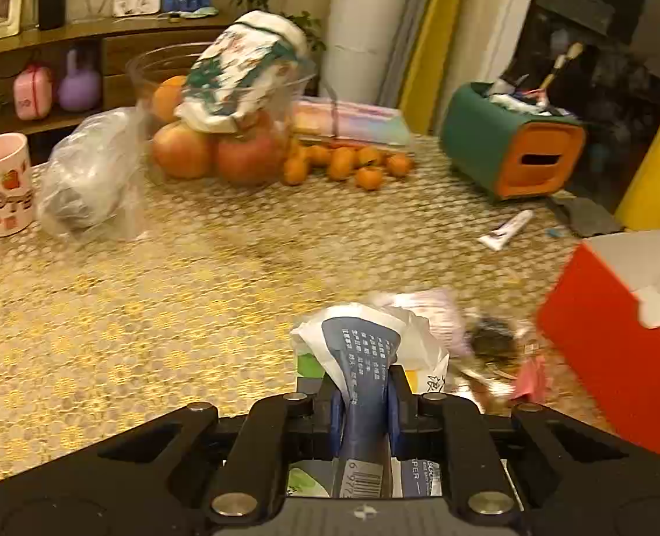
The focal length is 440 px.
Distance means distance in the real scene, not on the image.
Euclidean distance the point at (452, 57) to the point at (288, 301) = 62.1 inches
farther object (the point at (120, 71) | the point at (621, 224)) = the point at (120, 71)
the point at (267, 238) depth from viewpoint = 18.7 inches
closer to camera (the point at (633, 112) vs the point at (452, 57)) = the point at (452, 57)
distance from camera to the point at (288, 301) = 16.1 inches
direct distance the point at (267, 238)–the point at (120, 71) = 51.2 inches
